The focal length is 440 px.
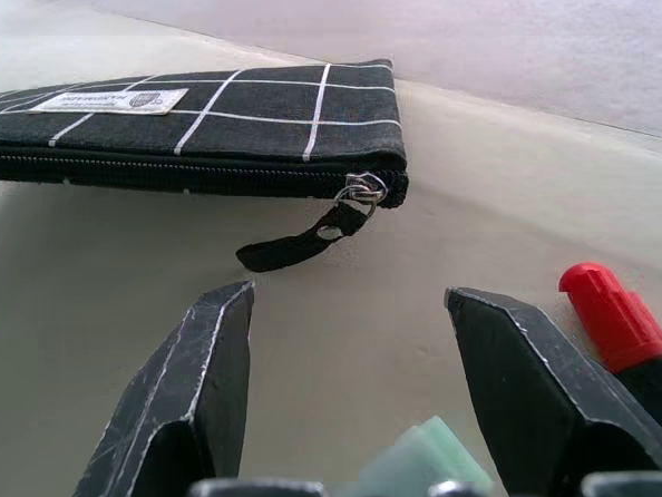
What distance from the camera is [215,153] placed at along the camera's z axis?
129mm

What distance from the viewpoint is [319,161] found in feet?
0.41

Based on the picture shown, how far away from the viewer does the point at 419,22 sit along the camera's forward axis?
22.5 centimetres

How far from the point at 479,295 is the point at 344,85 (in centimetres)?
12.0

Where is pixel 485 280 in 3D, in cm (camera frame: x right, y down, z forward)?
(5.2, 1.1, 14.8)

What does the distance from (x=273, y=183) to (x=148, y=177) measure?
0.133 ft

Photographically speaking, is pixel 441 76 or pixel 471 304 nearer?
pixel 471 304

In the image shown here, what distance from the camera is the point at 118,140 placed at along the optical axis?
0.14 meters

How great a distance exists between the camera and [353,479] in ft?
0.37

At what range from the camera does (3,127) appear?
0.488 feet

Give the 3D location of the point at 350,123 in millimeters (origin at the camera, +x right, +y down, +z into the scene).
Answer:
(6, -42, 146)

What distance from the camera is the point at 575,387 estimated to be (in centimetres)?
6.1

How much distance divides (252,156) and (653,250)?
0.13 meters

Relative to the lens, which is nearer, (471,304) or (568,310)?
(471,304)

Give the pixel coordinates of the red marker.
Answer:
(619, 322)

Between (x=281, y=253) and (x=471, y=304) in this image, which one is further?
(x=281, y=253)

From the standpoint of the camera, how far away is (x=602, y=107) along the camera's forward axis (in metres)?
0.18

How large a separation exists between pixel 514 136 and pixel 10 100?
21.4cm
